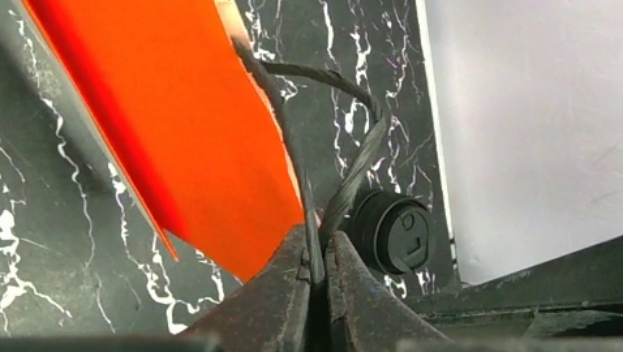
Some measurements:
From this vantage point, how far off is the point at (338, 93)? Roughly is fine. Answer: 60 centimetres
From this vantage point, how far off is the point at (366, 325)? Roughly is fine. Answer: 8 centimetres
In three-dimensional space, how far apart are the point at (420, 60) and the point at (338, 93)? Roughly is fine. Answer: 14 centimetres
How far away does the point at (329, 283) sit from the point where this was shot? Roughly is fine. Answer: 11 centimetres
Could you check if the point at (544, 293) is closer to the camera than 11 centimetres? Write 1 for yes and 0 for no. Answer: 0
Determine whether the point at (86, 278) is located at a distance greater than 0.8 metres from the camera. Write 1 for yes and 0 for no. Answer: 0
